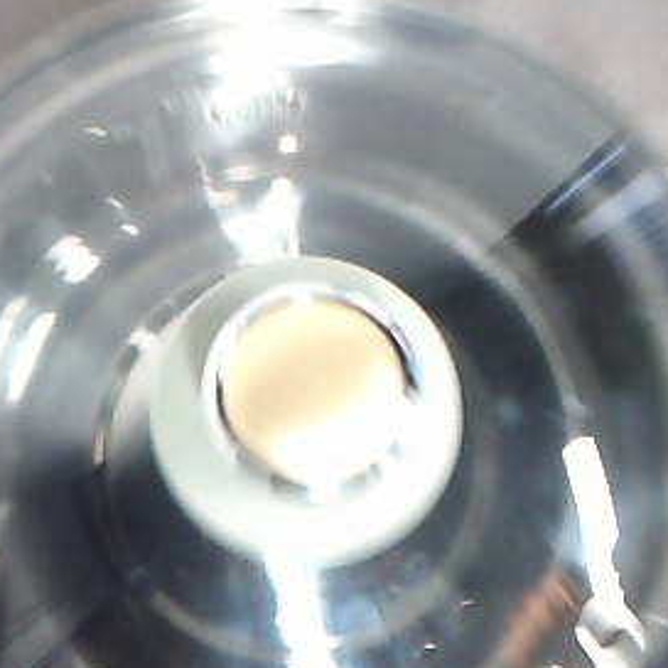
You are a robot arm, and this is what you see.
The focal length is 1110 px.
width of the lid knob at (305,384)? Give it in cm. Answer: 3.6 centimeters
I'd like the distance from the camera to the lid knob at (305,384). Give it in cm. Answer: 23.4 centimeters
